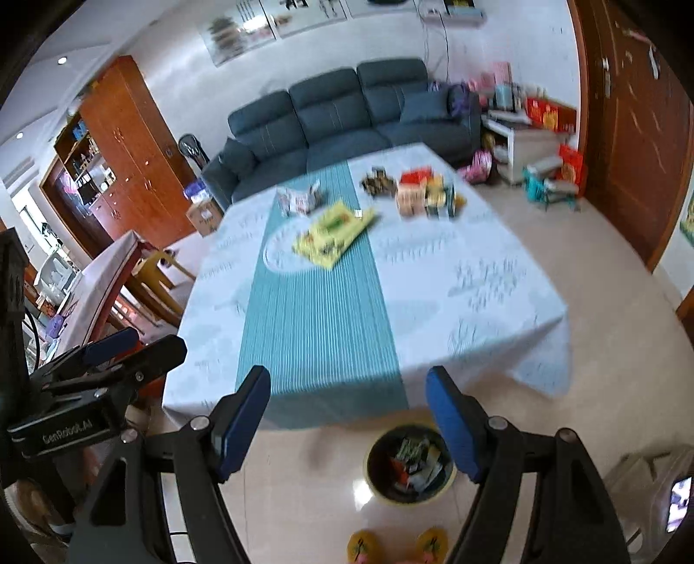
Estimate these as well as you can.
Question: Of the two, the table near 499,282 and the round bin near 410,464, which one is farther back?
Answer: The round bin.

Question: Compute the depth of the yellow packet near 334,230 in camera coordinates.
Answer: 0.464 m.

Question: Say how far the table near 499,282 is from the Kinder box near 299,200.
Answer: 0.432 m.

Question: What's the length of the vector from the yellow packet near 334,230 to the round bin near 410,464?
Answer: 0.687 m.

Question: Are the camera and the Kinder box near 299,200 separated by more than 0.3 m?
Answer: Yes.

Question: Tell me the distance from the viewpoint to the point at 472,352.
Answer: 0.283 m.

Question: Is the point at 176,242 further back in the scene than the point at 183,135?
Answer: Yes.

